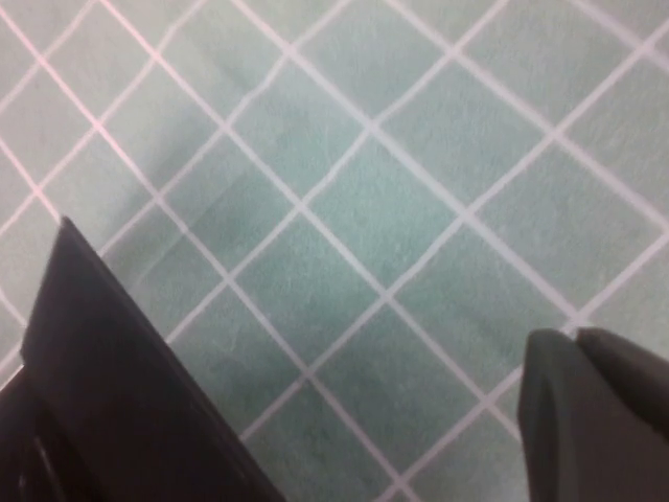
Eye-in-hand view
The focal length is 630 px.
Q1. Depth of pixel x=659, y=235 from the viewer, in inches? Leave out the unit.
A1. 9.0

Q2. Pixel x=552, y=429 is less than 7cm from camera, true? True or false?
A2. false

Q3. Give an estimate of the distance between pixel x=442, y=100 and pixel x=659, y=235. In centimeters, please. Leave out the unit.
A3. 9.4

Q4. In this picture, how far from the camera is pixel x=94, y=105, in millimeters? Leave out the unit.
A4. 286

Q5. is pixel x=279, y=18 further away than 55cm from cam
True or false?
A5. false

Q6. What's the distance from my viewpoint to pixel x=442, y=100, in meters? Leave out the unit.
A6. 0.250

